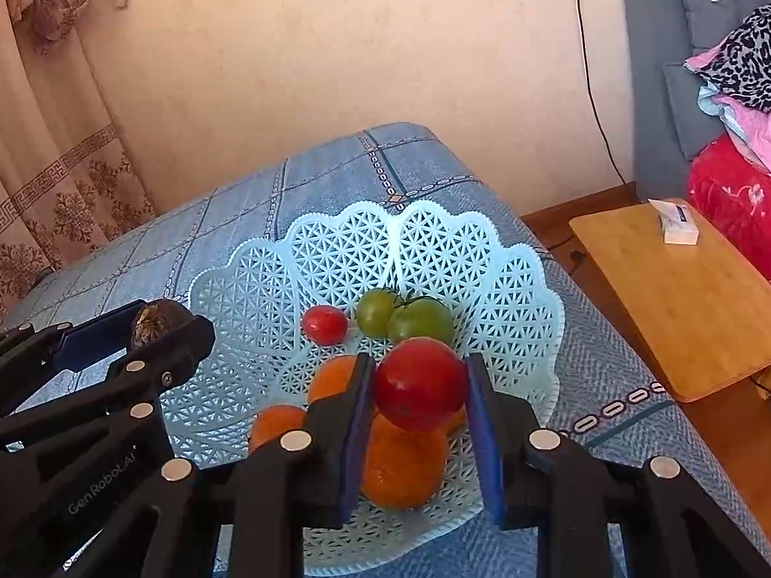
The pale blue lattice basket @ x=509, y=316 sits toward which compass direction, west or east, if this photo was taken with the camera level and looking south?
=> west
Suppose the left side of the image were blacked out. Would the part of the pale blue lattice basket @ x=509, y=316 be hidden?
=> no
